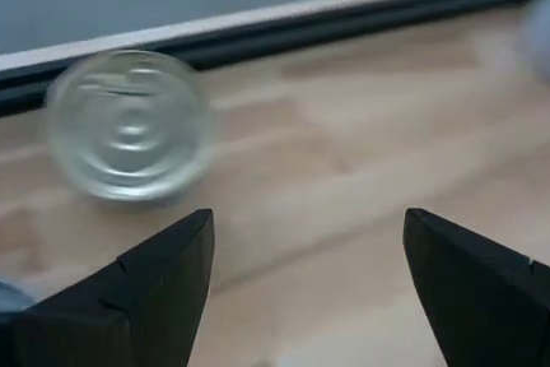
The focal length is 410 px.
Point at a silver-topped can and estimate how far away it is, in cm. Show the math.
Location: (129, 142)
Edge pixels: (46, 126), (209, 126)
Apparent size = 209 − 46 = 163 px
Physical size ≈ 8.3 cm
Distance from the camera = focal length × physical size ÷ apparent size = 410 × 8.3 ÷ 163 = 20.9 cm
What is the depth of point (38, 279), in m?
0.22
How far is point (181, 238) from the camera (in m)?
0.09
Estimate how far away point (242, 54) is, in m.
0.29
